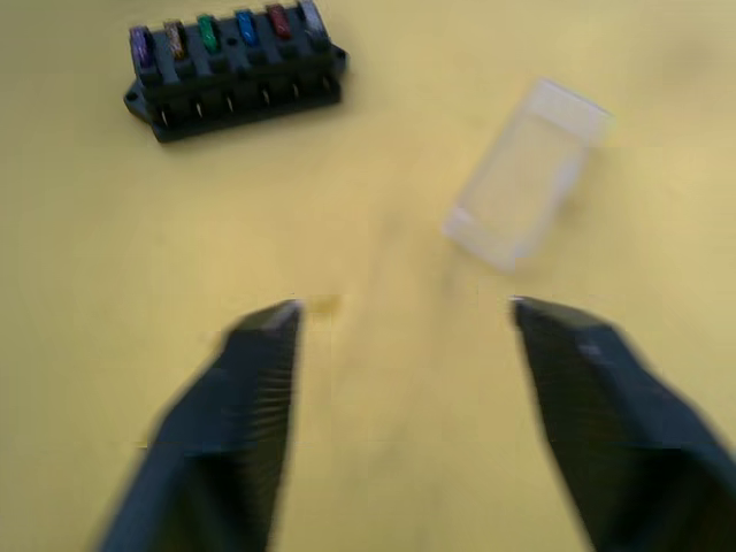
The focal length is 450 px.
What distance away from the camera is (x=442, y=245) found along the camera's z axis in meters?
0.198

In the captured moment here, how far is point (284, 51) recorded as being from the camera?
210 millimetres

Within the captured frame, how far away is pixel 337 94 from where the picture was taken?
230 millimetres

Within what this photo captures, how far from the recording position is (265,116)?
226mm

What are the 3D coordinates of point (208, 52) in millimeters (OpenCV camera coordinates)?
(-72, -103, 206)

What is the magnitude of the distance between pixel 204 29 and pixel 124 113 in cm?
6.2

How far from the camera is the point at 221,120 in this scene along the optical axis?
22.0cm

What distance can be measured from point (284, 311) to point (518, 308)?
0.053 m

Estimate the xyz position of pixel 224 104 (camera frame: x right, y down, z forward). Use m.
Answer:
(-0.068, -0.084, 0.219)

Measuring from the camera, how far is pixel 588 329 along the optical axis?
0.246 ft

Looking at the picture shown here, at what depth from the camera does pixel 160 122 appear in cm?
21.4

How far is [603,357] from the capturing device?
0.069 meters

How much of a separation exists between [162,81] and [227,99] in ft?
0.098

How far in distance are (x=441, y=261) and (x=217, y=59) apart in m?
0.137

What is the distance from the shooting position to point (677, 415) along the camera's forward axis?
63mm

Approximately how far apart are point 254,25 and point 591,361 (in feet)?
0.706

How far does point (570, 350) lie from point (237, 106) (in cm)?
20.1

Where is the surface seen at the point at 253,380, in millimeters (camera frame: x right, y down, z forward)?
(-17, 16, 68)
